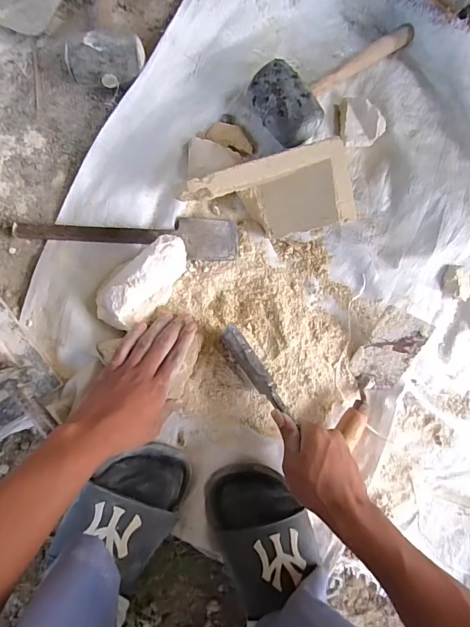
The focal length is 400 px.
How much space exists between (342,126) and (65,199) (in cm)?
39.4

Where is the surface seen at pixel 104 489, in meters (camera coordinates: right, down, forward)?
(-0.148, 0.200, 0.456)

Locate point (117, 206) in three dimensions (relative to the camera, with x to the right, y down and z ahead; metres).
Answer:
(-0.153, -0.139, 0.527)

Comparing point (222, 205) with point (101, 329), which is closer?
point (101, 329)

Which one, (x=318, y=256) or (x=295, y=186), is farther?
(x=318, y=256)

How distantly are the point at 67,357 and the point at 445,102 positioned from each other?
643mm

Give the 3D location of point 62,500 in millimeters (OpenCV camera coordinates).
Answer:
(-152, 165, 354)

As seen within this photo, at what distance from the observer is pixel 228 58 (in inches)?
22.23

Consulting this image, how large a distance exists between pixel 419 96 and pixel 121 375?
1.924ft

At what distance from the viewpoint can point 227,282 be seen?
1.779ft

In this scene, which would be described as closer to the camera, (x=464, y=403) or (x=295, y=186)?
(x=295, y=186)

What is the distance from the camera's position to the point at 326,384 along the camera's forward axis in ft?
1.810

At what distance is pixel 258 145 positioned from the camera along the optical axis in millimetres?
573

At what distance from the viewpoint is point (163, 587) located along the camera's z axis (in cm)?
48.6

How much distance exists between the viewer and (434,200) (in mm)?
569

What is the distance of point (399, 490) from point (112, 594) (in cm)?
37.8

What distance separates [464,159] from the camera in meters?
0.605

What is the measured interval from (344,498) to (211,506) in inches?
6.61

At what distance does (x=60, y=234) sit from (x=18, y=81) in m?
0.218

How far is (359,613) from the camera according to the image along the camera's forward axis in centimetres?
52.8

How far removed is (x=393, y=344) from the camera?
1.761 ft
